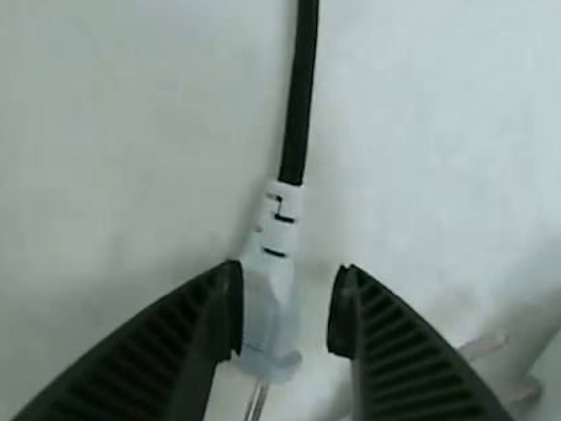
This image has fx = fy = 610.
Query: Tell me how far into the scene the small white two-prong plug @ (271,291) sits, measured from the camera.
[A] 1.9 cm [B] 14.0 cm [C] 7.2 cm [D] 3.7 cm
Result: B
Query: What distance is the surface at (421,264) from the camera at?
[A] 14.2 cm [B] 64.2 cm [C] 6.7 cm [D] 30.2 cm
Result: A
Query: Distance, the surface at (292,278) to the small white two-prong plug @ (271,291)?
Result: 0.6 cm
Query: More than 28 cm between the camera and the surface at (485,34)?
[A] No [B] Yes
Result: A
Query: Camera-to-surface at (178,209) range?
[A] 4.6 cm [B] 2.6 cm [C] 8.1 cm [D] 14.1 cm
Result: D
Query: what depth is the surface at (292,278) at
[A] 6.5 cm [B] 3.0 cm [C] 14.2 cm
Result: C
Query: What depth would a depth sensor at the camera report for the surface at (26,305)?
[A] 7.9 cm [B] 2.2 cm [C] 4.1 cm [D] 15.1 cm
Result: D
